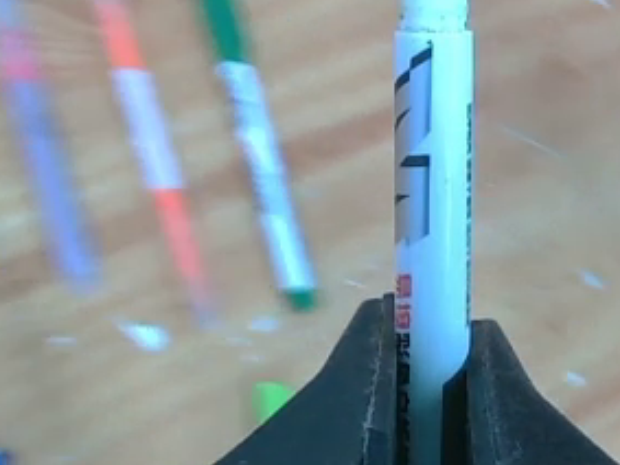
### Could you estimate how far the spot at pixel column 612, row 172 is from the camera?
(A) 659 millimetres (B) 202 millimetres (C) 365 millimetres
C

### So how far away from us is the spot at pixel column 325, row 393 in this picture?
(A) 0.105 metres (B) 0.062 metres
A

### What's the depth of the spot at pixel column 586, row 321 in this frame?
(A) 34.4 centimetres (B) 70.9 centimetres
A

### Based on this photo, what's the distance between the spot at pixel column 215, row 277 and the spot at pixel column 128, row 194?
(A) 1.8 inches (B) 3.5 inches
A

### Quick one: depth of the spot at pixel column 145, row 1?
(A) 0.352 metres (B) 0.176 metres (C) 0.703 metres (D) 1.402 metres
A

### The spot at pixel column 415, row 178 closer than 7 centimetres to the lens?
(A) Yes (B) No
B

